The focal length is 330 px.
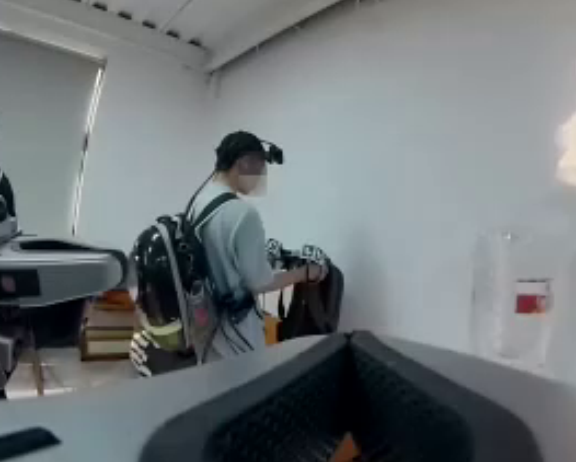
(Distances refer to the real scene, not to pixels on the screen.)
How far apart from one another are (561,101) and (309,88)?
1.385m

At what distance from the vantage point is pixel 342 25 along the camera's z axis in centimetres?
165.8

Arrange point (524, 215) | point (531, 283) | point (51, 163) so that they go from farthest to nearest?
point (51, 163)
point (524, 215)
point (531, 283)

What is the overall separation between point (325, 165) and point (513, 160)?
0.972 metres

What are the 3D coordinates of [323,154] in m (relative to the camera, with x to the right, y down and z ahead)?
(0.184, -0.414, 1.751)

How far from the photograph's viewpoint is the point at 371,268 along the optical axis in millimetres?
1484

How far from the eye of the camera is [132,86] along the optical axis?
2533 millimetres

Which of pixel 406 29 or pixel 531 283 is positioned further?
pixel 406 29

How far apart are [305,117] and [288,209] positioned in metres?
0.558

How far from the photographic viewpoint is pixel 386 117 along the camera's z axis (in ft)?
4.661

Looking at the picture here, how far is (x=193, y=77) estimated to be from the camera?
279.3 centimetres

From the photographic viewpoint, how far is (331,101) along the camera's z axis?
1713 mm

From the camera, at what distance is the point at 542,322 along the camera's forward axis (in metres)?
0.719

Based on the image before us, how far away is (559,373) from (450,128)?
99.5cm

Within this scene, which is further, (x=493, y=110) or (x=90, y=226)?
(x=90, y=226)

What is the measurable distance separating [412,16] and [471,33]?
0.355m

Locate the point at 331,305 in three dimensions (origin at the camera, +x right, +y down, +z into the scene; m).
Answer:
(0.186, 0.331, 1.455)

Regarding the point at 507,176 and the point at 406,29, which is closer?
the point at 507,176

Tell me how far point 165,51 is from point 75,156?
112.1 cm

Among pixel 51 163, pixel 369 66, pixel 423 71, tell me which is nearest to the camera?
pixel 423 71

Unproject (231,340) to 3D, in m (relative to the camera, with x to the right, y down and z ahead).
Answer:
(-0.174, 0.327, 0.999)

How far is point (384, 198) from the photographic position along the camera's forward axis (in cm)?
143.2

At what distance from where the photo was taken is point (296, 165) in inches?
75.66
